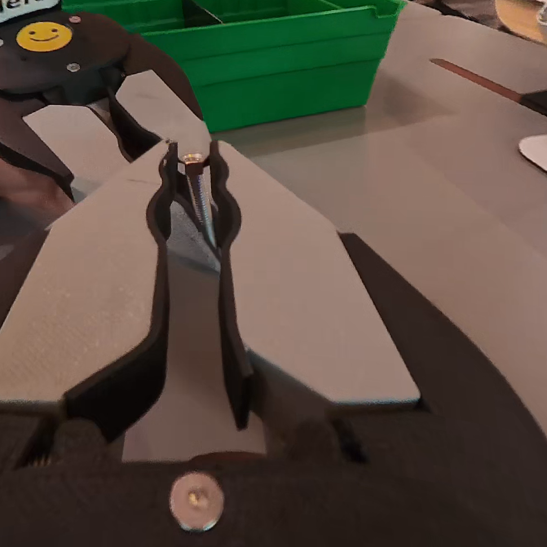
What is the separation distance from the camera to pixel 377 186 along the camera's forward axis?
36.3 centimetres

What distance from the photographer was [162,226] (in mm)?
109

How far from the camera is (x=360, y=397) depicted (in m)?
0.072

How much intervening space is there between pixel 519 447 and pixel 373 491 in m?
0.023

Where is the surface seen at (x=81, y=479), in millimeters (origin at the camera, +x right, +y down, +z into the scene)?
(-22, 23, 54)

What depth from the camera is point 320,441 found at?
6.6 centimetres

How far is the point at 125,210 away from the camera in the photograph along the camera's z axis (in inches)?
3.78

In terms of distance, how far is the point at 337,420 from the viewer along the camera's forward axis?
2.74 inches

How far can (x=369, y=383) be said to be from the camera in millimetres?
74

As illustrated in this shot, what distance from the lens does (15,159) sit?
0.157 m

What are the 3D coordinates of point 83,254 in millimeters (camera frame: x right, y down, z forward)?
(-38, -4, 85)

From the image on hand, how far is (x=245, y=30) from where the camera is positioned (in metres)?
0.330

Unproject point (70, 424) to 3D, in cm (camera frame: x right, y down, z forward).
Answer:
(-2.7, 1.9, 6.1)
